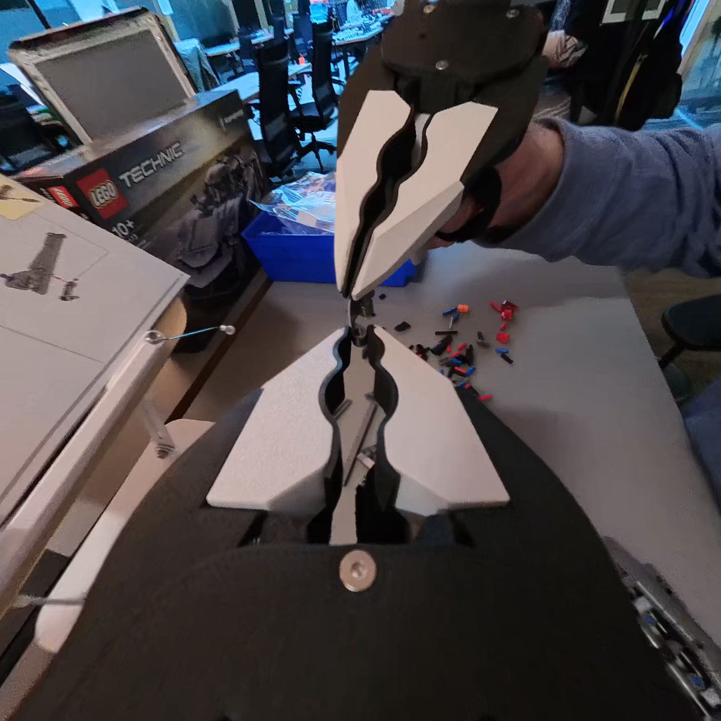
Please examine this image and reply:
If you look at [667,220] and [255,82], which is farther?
[255,82]

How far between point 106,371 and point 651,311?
1897mm

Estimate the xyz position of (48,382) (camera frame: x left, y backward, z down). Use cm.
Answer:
(20.2, -19.6, 1.4)

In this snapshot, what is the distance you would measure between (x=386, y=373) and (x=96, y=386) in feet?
0.728

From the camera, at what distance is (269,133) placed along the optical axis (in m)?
1.983

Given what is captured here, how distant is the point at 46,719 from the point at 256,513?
33mm

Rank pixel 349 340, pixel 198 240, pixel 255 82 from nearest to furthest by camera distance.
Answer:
1. pixel 349 340
2. pixel 198 240
3. pixel 255 82

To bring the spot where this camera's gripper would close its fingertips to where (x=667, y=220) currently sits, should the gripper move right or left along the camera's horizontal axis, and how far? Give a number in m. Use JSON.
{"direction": "right", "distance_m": 0.251}

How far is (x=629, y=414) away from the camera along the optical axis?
12.86 inches

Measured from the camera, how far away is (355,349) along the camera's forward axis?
445 millimetres

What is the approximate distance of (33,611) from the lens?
11.35 inches

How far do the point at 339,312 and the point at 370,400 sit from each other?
0.185 meters

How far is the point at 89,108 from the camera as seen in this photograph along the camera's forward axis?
21.94 inches

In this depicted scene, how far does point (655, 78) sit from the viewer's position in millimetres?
1393

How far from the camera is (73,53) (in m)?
0.524

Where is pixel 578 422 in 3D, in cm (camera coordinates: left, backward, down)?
(-23.7, -32.9, 6.7)

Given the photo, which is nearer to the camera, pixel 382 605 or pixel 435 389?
pixel 382 605

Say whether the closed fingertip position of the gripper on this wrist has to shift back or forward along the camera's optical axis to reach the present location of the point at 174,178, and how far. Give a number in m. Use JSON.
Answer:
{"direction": "forward", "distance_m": 0.261}

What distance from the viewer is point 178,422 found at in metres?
0.402

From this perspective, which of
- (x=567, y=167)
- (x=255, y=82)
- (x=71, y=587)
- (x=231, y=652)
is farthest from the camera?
(x=255, y=82)

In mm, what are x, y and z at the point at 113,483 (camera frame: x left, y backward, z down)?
(296, -362, 147)

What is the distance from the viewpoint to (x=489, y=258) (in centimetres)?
53.8

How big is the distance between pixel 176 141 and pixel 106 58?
1.165ft

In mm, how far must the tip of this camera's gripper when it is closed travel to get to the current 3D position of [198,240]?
429

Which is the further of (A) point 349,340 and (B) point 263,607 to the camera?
(A) point 349,340

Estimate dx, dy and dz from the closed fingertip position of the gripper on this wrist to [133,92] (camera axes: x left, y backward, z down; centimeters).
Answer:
(43.9, -43.3, -50.3)

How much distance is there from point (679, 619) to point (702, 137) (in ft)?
1.165
